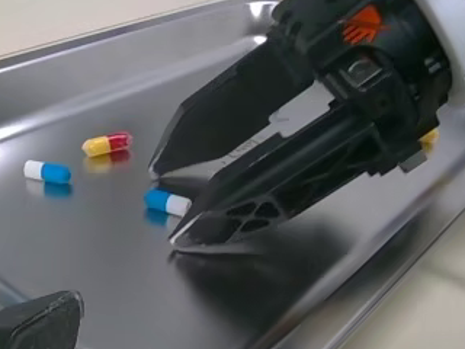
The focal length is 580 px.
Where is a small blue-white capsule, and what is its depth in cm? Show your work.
Location: (51, 173)
Opposite edges: (23, 168), (70, 176)
Apparent size = √((70 − 23)² + (176 − 168)²) = 48 px
Real size ≈ 2.0 cm
Depth = focal length × real size / apparent size = 580 × 2.0 / 48 = 24.2 cm
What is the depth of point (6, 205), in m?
0.214
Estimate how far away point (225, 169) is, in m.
0.185
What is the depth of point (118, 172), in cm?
23.9
